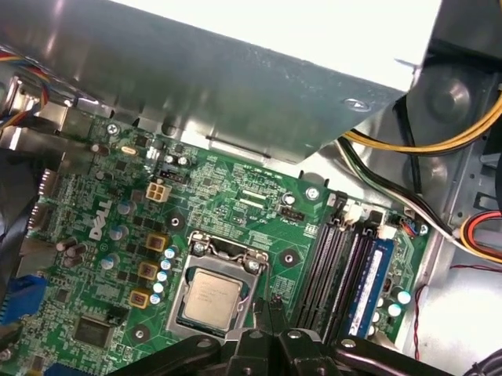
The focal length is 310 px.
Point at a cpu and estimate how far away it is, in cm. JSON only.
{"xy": [213, 296], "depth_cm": 19.2}
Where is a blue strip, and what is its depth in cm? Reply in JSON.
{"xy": [369, 283], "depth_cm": 17.6}
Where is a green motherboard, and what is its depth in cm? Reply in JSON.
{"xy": [228, 196], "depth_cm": 19.8}
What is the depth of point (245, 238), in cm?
19.7
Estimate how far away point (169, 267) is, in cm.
19.0
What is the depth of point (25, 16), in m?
0.08
